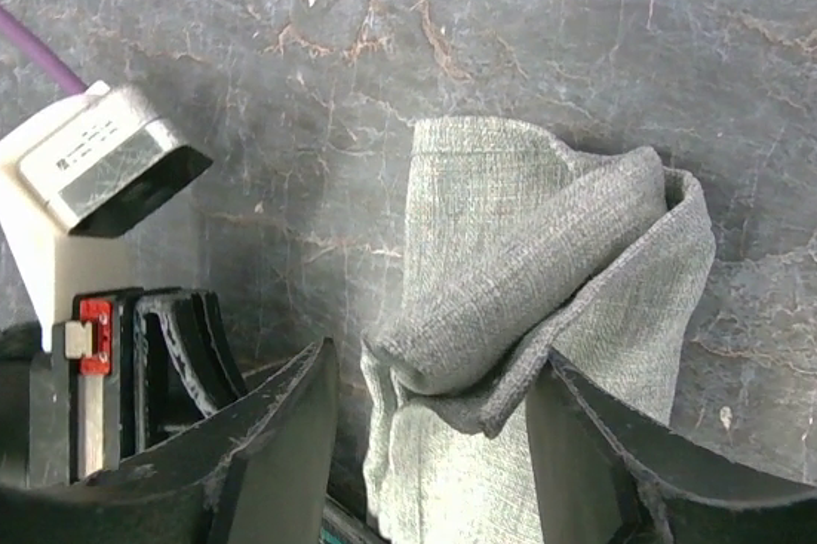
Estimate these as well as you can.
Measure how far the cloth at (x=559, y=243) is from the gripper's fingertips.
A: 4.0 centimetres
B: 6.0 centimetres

A: 4.0 centimetres

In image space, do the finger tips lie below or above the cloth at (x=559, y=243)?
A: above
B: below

B: below

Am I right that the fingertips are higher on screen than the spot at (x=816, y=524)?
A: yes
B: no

A: yes

